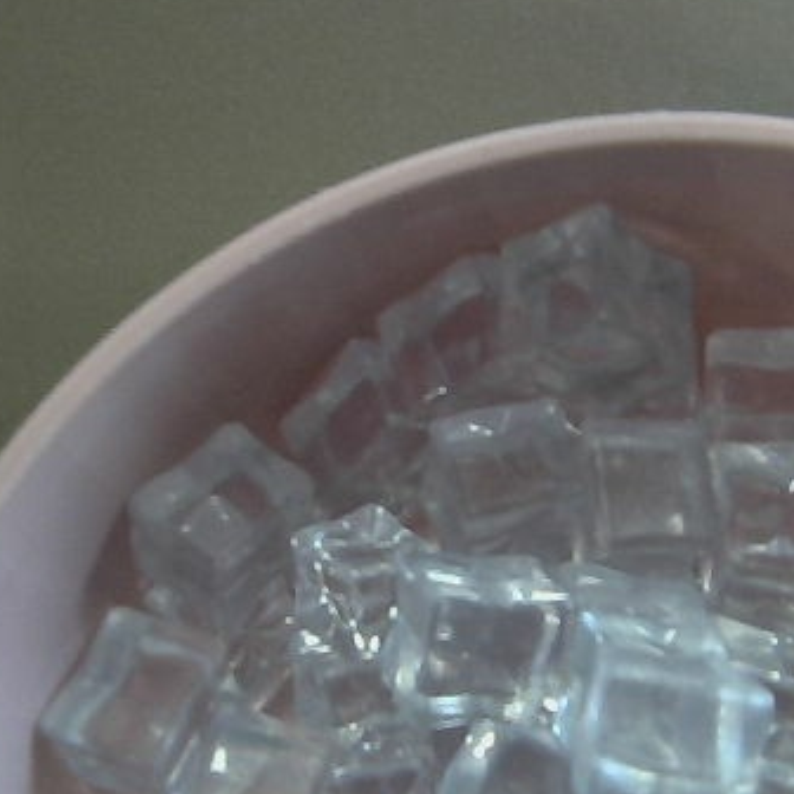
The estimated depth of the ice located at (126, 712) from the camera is 17.7 cm.
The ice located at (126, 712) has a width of 2.2 cm.
